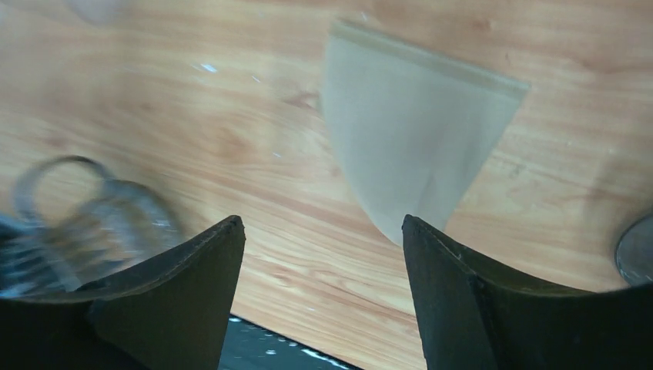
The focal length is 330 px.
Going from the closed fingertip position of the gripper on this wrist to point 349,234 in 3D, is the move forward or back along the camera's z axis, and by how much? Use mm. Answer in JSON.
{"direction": "forward", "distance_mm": 88}

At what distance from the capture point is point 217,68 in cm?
23.5

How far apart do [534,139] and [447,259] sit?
128mm

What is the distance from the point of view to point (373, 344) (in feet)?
0.849

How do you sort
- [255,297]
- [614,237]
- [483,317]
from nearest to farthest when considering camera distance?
[483,317], [614,237], [255,297]

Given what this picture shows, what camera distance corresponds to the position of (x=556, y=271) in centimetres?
19.6

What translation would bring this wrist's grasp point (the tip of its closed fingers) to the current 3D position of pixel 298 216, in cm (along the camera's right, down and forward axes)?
(-1.3, 0.7, 9.8)

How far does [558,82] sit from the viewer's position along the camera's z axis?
169 millimetres

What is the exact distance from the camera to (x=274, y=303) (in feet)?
0.925

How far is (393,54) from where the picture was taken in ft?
0.631

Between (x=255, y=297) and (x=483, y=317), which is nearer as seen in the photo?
(x=483, y=317)

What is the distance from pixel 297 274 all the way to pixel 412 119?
0.149m

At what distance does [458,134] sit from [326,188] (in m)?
0.093

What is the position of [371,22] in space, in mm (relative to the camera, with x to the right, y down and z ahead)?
(28, -93, 191)

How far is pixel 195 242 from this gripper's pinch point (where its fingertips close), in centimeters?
5.4

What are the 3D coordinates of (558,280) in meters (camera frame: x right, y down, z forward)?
(0.142, 0.058, 0.197)

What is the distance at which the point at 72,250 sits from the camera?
22.5cm

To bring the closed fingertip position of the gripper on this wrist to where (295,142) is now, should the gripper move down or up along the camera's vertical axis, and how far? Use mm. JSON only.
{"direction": "up", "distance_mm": 46}

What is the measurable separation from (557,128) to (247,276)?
245 millimetres

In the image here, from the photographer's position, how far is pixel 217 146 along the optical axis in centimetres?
25.4

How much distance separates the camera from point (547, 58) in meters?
0.168

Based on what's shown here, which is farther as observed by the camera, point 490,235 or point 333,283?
point 333,283

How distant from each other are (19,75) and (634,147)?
47.3 centimetres

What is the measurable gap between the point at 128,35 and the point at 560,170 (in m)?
0.310

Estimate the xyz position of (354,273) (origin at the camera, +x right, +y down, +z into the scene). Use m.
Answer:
(0.023, 0.067, 0.245)

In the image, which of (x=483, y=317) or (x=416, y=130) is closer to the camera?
(x=483, y=317)

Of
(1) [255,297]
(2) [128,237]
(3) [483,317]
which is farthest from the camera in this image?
(1) [255,297]
